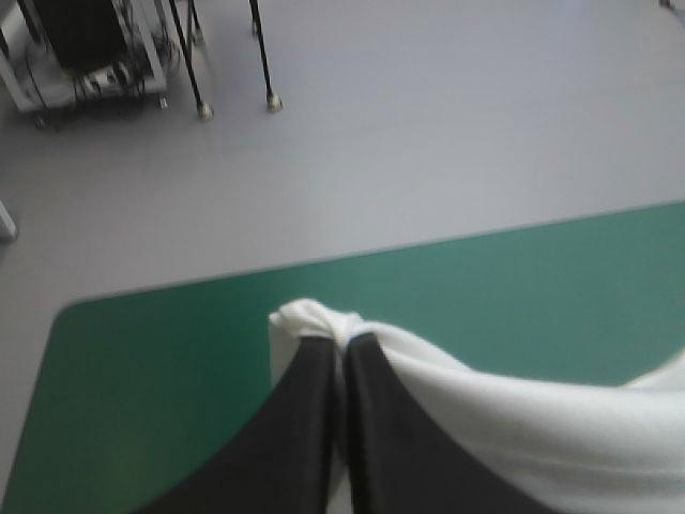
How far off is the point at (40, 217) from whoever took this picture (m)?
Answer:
It's about 2.468 m away.
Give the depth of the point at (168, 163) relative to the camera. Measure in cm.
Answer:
274.6 cm from the camera.
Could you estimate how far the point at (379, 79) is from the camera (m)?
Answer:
It's about 3.197 m away.
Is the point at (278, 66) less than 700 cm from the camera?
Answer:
Yes
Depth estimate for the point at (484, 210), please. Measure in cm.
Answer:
The camera is 229.0 cm from the point at (484, 210).
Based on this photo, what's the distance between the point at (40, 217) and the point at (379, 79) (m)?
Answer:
Estimated: 1.974 m.
